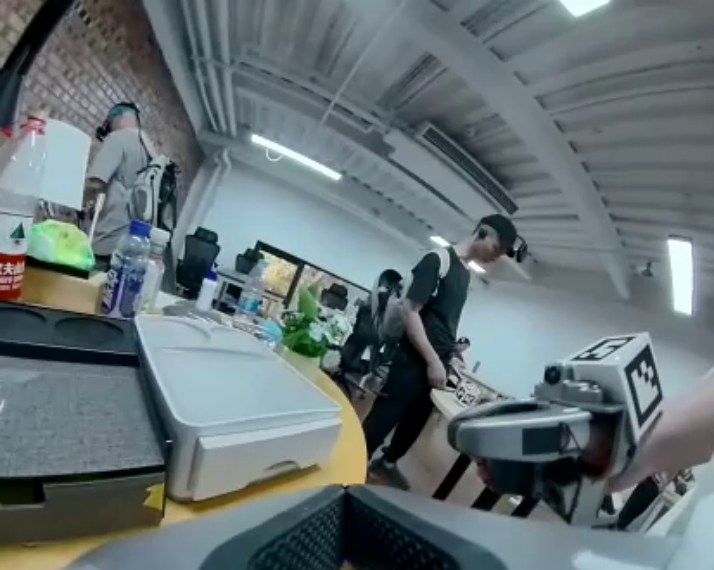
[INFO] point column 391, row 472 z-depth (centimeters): 141.5
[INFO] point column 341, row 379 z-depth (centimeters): 283.3
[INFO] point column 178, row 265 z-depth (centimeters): 302.9
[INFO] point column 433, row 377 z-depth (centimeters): 115.4
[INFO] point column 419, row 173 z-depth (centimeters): 296.5
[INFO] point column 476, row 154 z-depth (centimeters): 265.9
